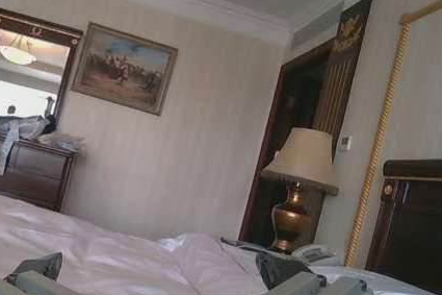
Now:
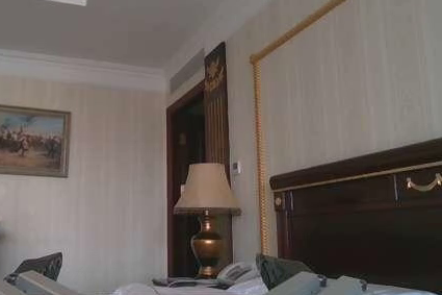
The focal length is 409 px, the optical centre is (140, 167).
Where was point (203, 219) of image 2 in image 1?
[292, 189]
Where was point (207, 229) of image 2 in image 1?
[294, 202]
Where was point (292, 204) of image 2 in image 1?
[405, 197]
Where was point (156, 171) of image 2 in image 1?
[253, 130]
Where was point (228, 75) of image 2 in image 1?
[366, 36]
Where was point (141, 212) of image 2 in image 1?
[227, 168]
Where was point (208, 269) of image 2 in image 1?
[284, 243]
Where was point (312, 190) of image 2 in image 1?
[437, 186]
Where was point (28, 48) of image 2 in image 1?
out of view
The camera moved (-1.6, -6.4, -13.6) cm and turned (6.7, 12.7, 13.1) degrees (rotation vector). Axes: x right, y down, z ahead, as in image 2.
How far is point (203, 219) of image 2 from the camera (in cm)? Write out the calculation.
In image 1: (292, 189)
Lens distortion: small
Without the rotation = (292, 189) rotated by (-6.7, -12.7, -13.1) degrees = (203, 211)
Disparity in y = 211 - 219 = -8 px, too small to triangulate
Depth ≈ 269.0 cm
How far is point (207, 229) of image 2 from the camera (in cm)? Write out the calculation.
In image 1: (294, 202)
Lens distortion: small
Without the rotation = (294, 202) rotated by (-6.7, -12.7, -13.1) degrees = (208, 223)
Disparity in y = 223 - 229 = -6 px, too small to triangulate
Depth ≈ 262.8 cm
